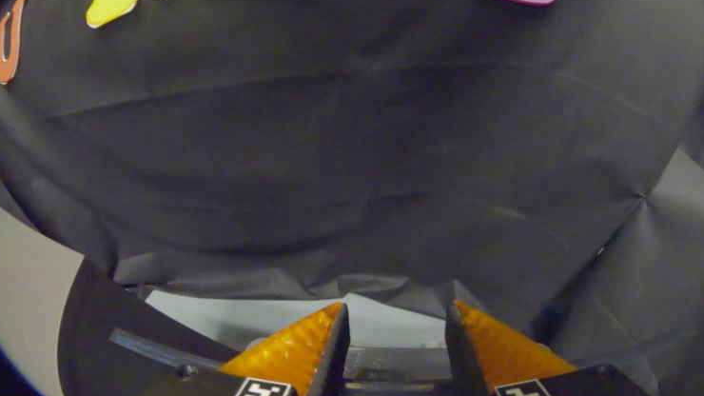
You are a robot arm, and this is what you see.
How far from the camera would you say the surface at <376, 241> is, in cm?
77.0 cm.
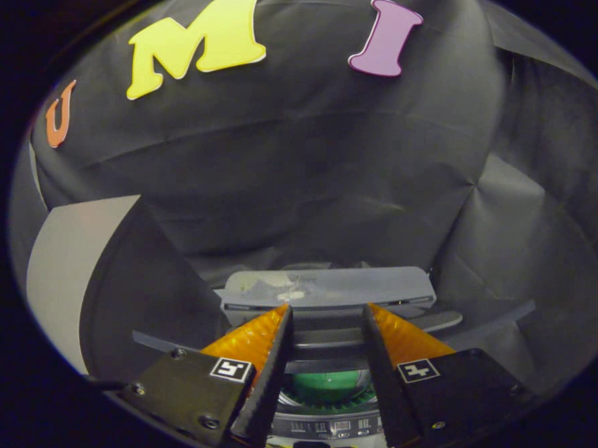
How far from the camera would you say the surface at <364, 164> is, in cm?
57.5 cm.
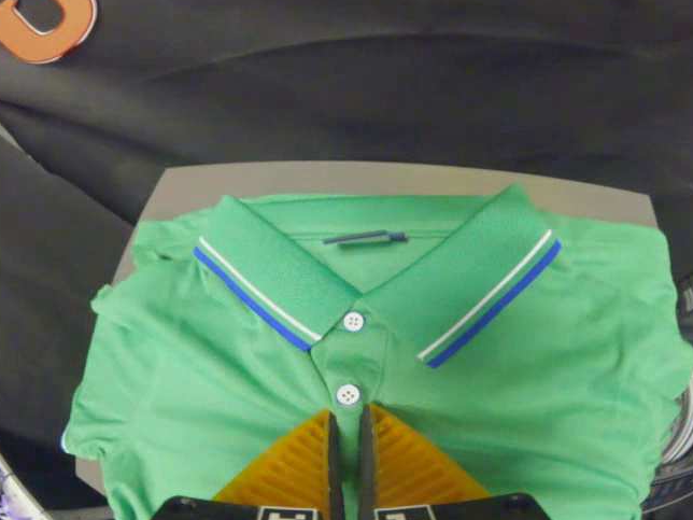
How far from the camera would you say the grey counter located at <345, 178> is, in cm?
19.5 cm.
